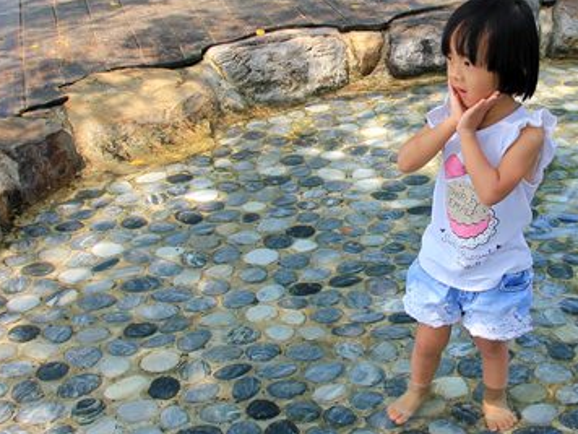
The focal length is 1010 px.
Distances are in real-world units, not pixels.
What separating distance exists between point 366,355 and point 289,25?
2.75 metres

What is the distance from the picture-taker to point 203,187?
4252 millimetres

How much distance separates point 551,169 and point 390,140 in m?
0.79

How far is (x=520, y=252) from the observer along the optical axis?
99.9 inches

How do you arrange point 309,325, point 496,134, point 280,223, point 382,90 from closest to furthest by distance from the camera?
1. point 496,134
2. point 309,325
3. point 280,223
4. point 382,90

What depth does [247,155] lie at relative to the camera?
14.9 feet

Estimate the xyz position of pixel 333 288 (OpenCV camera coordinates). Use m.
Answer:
(0.16, 0.24, 3.43)

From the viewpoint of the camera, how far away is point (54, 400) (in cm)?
299

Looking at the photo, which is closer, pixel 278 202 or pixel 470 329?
pixel 470 329

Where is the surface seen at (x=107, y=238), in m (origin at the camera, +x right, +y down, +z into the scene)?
(-0.66, 0.07, 3.91)

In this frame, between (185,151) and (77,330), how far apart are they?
1410 millimetres

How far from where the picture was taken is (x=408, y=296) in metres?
2.64

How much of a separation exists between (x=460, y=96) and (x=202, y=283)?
145 centimetres

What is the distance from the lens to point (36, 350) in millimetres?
3254

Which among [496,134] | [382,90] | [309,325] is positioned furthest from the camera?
[382,90]

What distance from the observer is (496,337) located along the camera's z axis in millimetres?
2542

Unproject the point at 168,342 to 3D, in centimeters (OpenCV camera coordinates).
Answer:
(-36, 38, 322)

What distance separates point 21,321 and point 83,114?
1335 millimetres

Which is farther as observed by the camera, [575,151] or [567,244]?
[575,151]

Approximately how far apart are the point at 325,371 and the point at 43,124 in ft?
6.39

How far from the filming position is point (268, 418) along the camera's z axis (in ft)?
9.23

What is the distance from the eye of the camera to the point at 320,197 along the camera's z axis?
4086 mm

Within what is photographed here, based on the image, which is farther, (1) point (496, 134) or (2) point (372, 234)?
(2) point (372, 234)
